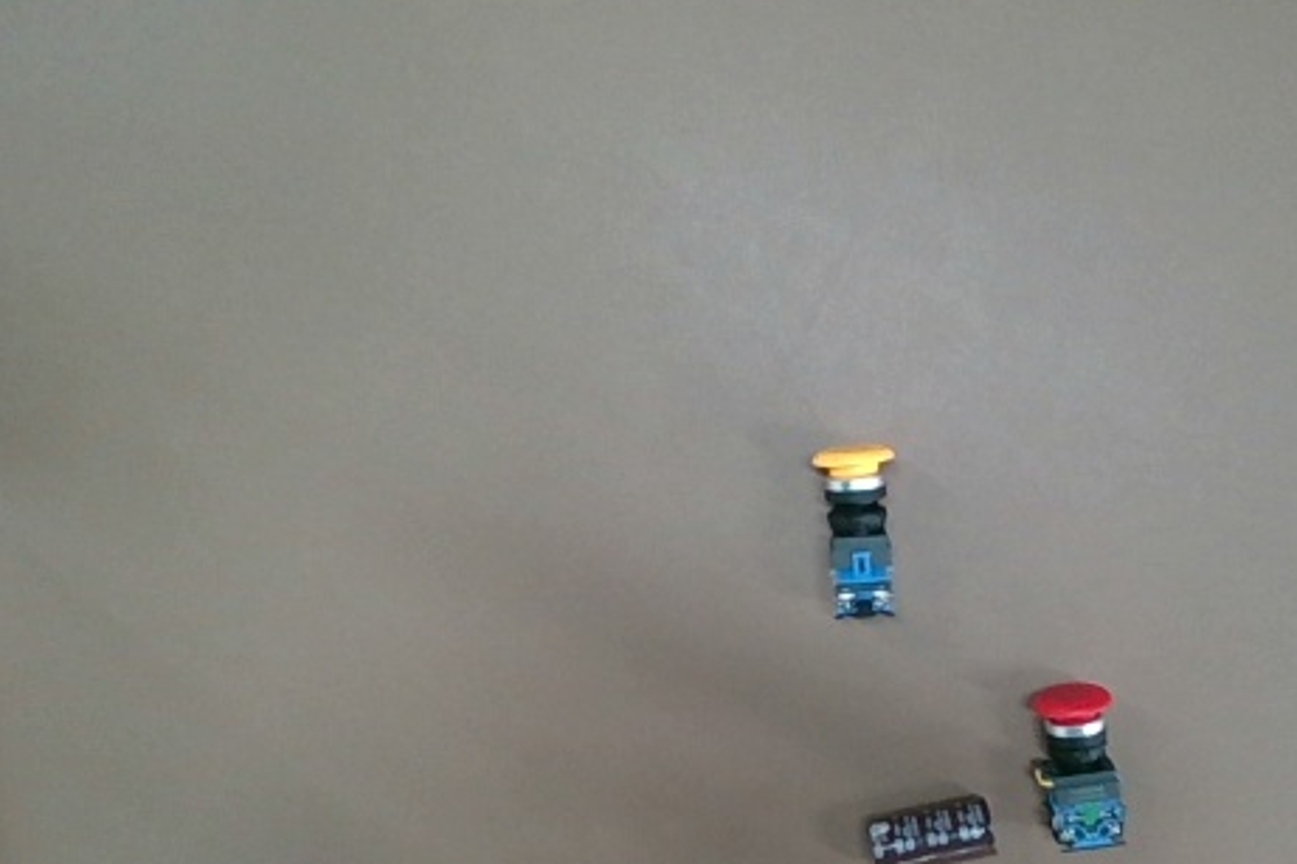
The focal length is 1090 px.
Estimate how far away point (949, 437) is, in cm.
53.8
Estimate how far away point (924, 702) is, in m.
0.558
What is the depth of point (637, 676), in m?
0.562
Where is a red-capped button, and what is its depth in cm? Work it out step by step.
Location: (1067, 704)
Endpoints: (1031, 703), (1109, 703)
Span in pixels = 1109 - 1031 = 78 px
Physical span: about 3.8 cm
Depth = focal length * physical span / span in pixels = 1090 * 3.8 / 78 = 53.1 cm
